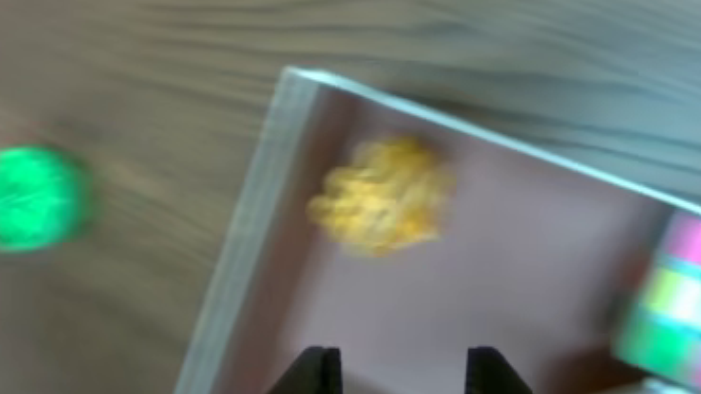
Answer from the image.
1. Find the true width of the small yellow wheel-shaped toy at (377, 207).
Close to 5 centimeters.
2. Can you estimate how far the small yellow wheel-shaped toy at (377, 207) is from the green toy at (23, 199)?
~18 centimeters
